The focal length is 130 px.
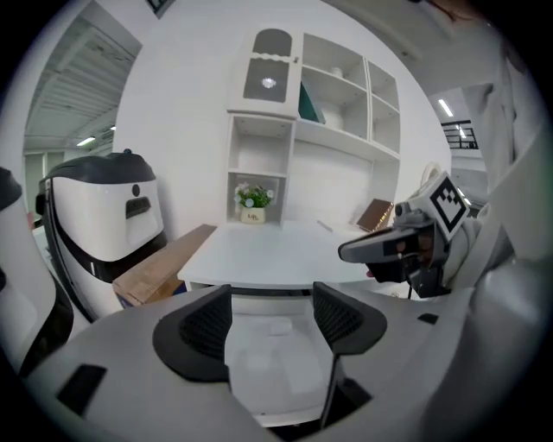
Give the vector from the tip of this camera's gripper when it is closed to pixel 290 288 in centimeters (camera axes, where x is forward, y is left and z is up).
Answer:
(17.8, -2.9, -10.7)

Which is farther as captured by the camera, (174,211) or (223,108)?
(174,211)

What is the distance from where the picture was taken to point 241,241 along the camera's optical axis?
0.456 meters

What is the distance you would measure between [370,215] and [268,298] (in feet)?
2.601

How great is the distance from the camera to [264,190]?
58.8 cm

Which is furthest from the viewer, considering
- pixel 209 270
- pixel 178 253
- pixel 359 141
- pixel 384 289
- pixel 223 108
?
pixel 223 108

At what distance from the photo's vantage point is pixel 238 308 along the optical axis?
1.183ft

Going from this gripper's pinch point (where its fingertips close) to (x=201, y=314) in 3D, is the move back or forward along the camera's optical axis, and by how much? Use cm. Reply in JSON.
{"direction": "back", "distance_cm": 5.9}

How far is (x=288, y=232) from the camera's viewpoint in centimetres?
59.4

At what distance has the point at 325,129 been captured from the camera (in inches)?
20.44

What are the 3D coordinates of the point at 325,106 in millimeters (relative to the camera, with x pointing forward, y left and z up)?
(661, -331, 756)

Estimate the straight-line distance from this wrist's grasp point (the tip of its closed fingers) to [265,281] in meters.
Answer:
0.198

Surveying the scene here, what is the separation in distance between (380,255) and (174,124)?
1143 millimetres

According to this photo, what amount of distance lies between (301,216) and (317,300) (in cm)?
80.6

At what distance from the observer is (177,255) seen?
0.422 metres

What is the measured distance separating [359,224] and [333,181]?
1.110ft

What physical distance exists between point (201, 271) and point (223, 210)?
0.336m

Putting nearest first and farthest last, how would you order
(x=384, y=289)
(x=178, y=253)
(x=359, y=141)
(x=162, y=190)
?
(x=384, y=289) → (x=178, y=253) → (x=359, y=141) → (x=162, y=190)

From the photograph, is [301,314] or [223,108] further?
[223,108]

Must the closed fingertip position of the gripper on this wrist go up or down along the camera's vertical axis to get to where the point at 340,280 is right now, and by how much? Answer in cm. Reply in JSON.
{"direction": "down", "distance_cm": 10.4}

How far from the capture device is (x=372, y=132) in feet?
2.405

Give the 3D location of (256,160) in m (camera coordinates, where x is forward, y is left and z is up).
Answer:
(0.741, 0.114, 0.371)

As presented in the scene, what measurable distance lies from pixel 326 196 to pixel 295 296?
68.2cm

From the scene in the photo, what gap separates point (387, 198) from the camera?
0.691 m

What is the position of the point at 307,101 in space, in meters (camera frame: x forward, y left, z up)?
(0.476, -0.152, 0.566)

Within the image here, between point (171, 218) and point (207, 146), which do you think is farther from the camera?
point (171, 218)

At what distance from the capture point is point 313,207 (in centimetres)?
85.9
